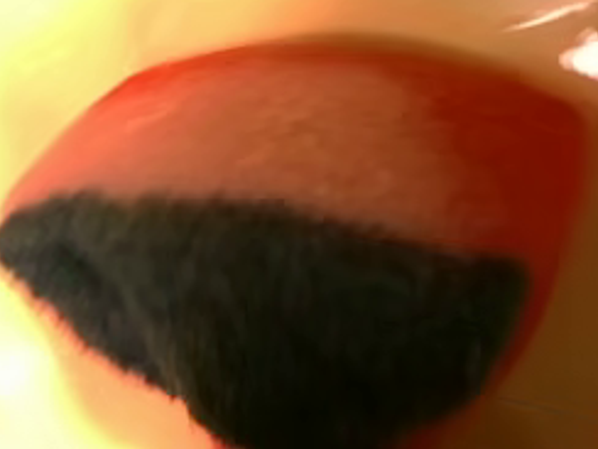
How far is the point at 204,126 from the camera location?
0.295ft

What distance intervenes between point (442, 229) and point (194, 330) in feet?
0.096

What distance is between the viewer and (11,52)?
0.340ft

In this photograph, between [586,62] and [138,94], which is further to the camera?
[138,94]

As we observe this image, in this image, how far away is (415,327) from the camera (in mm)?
82

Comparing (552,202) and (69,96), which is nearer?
(552,202)

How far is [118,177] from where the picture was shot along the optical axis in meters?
0.097

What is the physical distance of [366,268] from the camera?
0.266 ft

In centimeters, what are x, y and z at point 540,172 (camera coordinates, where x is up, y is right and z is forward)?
(0.5, 2.5, 8.0)

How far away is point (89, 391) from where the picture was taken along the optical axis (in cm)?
11.9

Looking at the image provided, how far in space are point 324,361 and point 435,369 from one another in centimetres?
1.2

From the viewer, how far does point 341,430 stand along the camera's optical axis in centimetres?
8.3

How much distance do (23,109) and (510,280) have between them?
0.220 feet

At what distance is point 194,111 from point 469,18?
3.2 cm

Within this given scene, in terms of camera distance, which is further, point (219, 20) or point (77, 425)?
point (77, 425)

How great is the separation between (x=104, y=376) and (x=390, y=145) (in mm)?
60

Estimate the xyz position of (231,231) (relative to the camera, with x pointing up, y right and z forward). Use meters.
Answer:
(-0.001, -0.007, 0.086)

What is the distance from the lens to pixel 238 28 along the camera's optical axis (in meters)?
0.089

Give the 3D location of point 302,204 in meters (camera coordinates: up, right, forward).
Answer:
(0.002, 0.000, 0.083)

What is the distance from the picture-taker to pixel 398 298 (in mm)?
82

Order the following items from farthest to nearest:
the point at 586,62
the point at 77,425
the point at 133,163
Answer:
the point at 77,425 → the point at 133,163 → the point at 586,62

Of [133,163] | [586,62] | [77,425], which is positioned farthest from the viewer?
[77,425]

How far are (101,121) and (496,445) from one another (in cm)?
6.3
